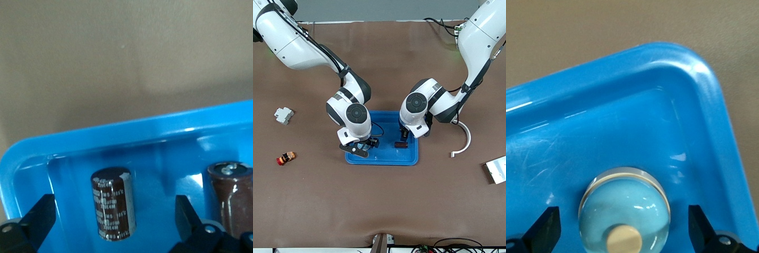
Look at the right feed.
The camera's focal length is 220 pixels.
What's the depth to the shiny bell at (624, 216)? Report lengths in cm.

Around 12.4 cm.

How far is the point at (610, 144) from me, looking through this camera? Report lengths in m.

Around 0.156 m.

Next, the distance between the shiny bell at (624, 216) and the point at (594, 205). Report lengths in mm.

Around 20 mm.

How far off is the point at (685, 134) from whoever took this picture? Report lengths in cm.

Around 15.1 cm.

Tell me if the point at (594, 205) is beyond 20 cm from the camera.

No.

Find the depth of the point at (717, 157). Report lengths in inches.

Around 4.9 in.

